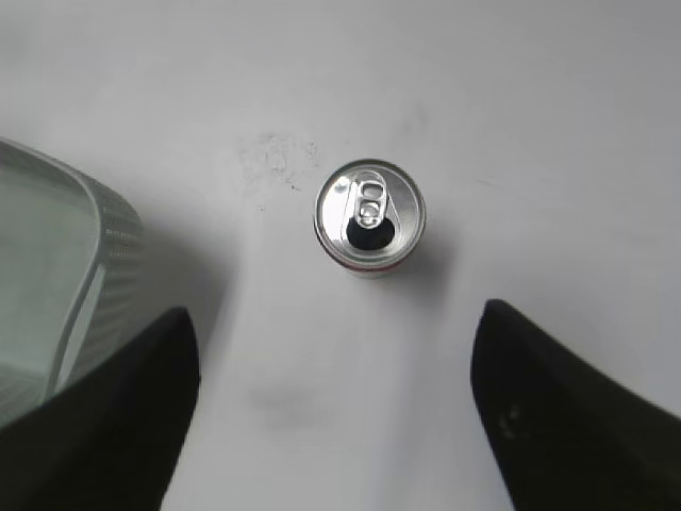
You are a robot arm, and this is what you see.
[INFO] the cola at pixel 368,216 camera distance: 25 cm
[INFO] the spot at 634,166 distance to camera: 38 cm
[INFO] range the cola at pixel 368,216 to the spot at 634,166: 24 cm
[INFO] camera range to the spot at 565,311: 37 cm
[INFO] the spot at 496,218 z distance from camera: 38 cm
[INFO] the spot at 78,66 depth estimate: 41 cm
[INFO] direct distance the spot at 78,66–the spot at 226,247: 19 cm
